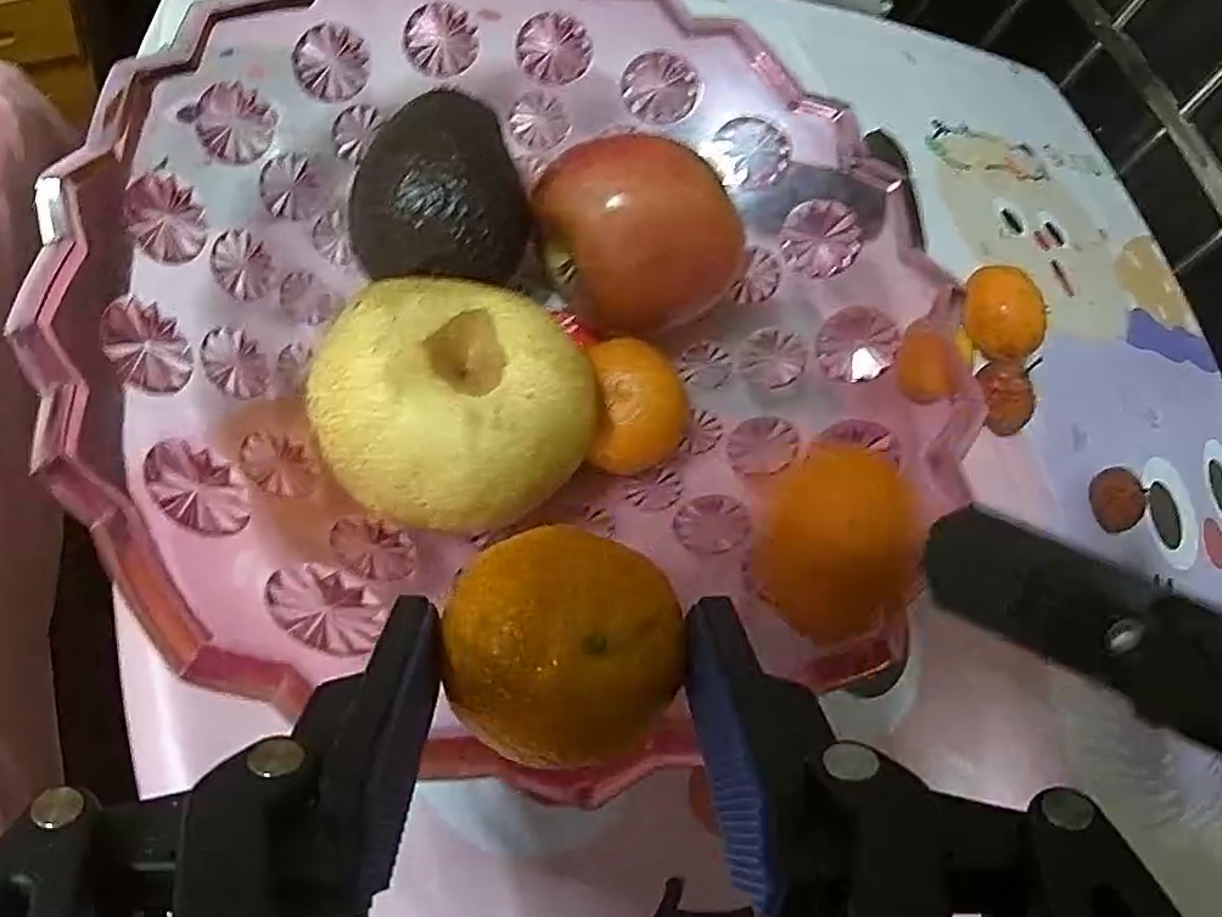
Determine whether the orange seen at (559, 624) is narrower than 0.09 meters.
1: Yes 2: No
1
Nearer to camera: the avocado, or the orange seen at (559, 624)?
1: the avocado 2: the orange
2
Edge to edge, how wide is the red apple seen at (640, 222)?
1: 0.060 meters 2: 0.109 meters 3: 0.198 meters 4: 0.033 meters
1
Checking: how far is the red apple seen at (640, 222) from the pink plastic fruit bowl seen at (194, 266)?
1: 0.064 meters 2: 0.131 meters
2
